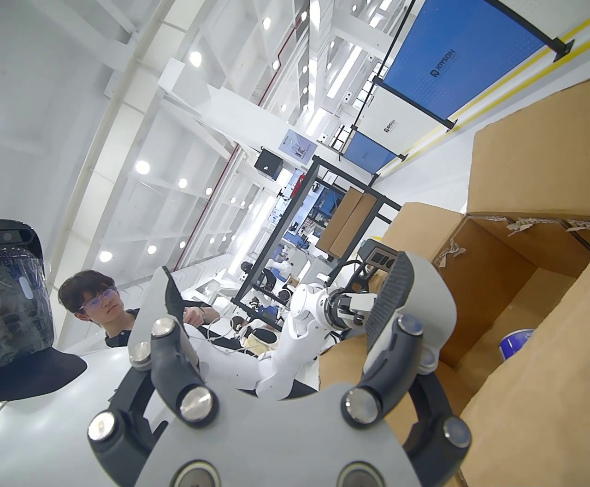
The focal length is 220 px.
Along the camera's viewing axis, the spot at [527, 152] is 23.2 cm out.
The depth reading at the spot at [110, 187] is 355.5 cm.
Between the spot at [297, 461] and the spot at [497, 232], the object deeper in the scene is the spot at [497, 232].
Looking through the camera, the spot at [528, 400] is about 15.4 cm away.
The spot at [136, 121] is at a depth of 355.4 cm.
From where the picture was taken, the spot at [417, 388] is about 7.8 cm away.
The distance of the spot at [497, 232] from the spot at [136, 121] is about 473.9 cm.
